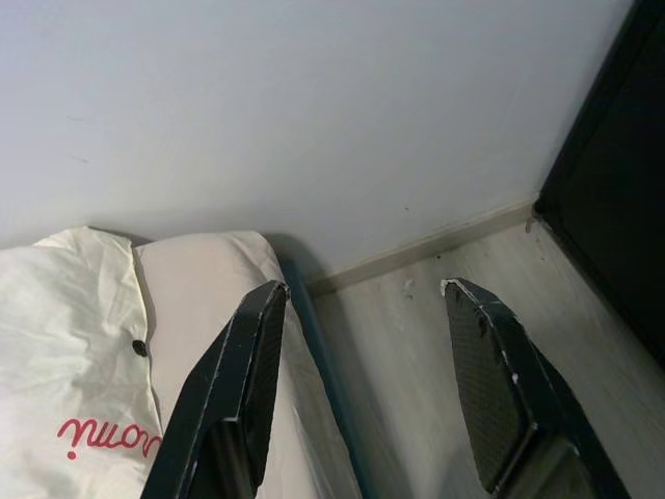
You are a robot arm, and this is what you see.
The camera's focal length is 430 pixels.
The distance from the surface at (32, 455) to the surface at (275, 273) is 11.1 in.
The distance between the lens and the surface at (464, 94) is 20.5 in.
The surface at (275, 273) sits 20.6 in from the camera.
